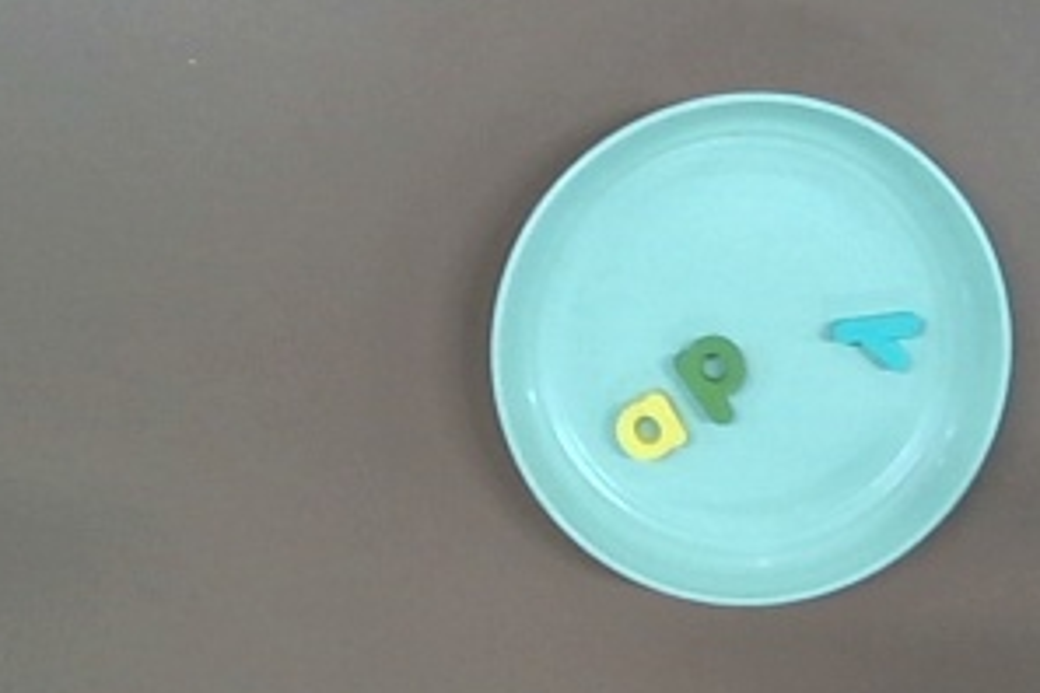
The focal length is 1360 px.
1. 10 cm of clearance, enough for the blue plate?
Nope.
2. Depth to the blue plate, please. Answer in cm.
54.6 cm.
